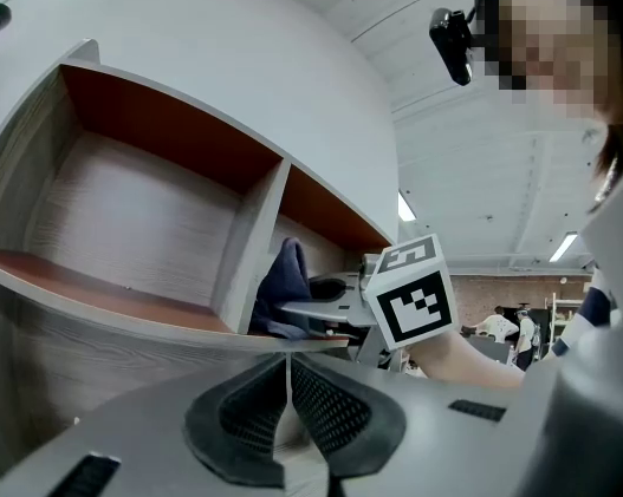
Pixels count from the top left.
Question: between the surface at column 433, row 293 and the cloth at column 283, row 281 which is further from camera
Answer in a sentence.
Answer: Between the surface at column 433, row 293 and the cloth at column 283, row 281, the object deeper in the scene is the cloth at column 283, row 281.

Question: From where this photo was taken, how far away is the surface at column 176, row 351? Answer in a sentence.
Answer: The distance between the lens and the surface at column 176, row 351 is 20 cm.

Question: Say the depth of the surface at column 316, row 400. Answer in a sentence.
Answer: The camera is separated from the surface at column 316, row 400 by 7 cm.

